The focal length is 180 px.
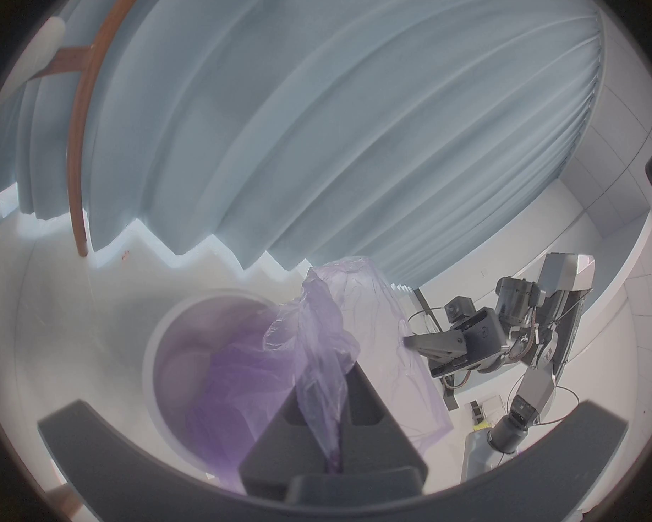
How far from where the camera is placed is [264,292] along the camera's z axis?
590 mm

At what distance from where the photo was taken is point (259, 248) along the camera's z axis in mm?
464

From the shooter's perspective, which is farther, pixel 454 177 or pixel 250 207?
pixel 454 177

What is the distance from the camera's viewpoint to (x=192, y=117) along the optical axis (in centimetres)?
20.2

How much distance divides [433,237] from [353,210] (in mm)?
743

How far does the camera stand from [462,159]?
0.50 metres

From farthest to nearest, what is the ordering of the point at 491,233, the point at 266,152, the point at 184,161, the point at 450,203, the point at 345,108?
the point at 491,233, the point at 450,203, the point at 266,152, the point at 345,108, the point at 184,161

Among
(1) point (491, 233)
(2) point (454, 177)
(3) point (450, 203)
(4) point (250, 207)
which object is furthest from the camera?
(1) point (491, 233)

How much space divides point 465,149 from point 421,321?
174.3cm

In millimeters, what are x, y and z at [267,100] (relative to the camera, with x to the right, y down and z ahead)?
(-83, -225, 200)

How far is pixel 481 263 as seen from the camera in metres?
1.80

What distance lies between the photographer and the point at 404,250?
100.0cm

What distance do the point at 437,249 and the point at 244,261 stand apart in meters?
1.29

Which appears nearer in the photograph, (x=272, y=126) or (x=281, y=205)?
(x=272, y=126)

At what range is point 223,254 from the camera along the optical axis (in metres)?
0.50

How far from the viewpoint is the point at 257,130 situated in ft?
0.82

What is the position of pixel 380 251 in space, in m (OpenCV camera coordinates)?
(0.260, -0.045, 0.862)

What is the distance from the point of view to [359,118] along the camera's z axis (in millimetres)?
298

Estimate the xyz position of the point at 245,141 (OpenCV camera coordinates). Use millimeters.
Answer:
(-131, -192, 251)

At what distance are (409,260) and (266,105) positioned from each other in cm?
118.8

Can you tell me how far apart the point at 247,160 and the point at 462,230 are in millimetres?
1390

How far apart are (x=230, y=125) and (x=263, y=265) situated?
1.617 ft

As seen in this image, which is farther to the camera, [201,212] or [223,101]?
[201,212]
